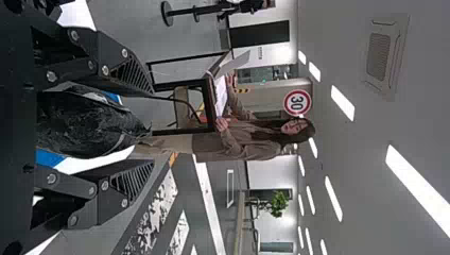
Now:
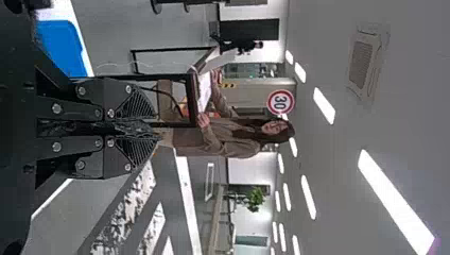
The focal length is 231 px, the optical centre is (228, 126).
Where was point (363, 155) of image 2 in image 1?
[391, 151]
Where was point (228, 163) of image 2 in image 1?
[248, 168]
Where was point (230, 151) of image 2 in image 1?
[251, 154]
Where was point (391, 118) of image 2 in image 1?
[417, 109]
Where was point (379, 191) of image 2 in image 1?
[411, 188]
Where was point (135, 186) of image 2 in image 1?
[158, 195]
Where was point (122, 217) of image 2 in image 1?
[148, 226]
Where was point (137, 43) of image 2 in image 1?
[152, 55]
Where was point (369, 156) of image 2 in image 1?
[397, 151]
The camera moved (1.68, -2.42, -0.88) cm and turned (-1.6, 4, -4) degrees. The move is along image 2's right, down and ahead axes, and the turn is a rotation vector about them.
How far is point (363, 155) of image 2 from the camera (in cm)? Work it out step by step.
Match in image 1: (391, 151)
Lens distortion: small
With the camera's turn undone = (391, 151) rotated by (1.6, -4, 4) degrees = (366, 154)
Shift in x = 366 − 363 = 3 px, too small to triangulate
Depth ≈ 300.4 cm
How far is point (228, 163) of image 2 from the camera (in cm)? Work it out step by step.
Match in image 1: (248, 168)
Lens distortion: small
With the camera's turn undone = (248, 168) rotated by (1.6, -4, 4) degrees = (229, 162)
Shift in x = 229 − 228 = 1 px, too small to triangulate
Depth ≈ 1153.5 cm
